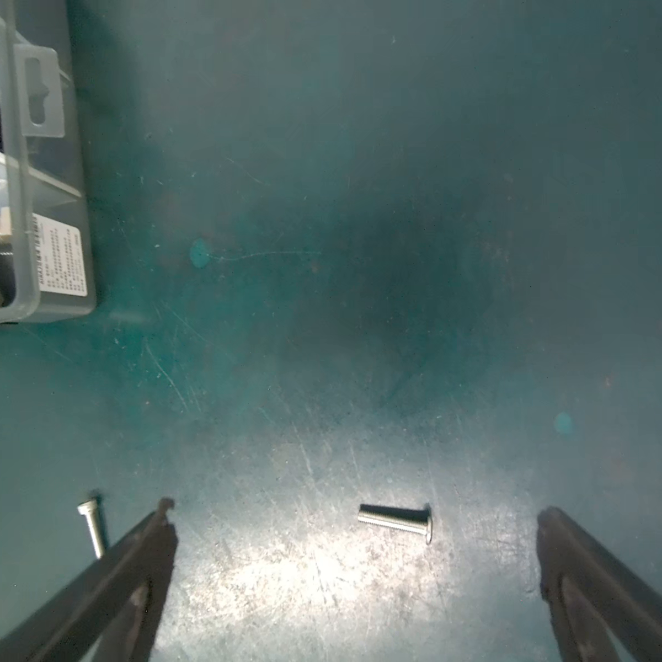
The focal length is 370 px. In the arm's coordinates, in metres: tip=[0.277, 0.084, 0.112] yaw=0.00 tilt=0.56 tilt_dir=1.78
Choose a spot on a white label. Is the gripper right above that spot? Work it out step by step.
White label: at (59, 254)
Going straight down, the gripper lands at: (373, 438)
Gap right in the picture ≈ -0.157 m
Gap up in the picture ≈ 0.090 m
Picture right, in the arm's axes = (cos(yaw), sin(yaw)) = (cos(0.00), sin(0.00)) = (1.000, 0.000)
Picture up, in the arm's axes = (-sin(yaw), cos(yaw)) = (0.000, 1.000)
Move = gap right × picture right + gap up × picture up = -0.157 × (1.000, 0.000) + 0.090 × (0.000, 1.000) = (-0.157, 0.090) m
Target = tip + move = (0.277, 0.084) + (-0.157, 0.090) = (0.120, 0.174) m
Distance to move = √((-0.157)² + 0.090²) = 0.181 m
Lined up (within 0.02 m)? 0.181 ≥ 0.02, so no
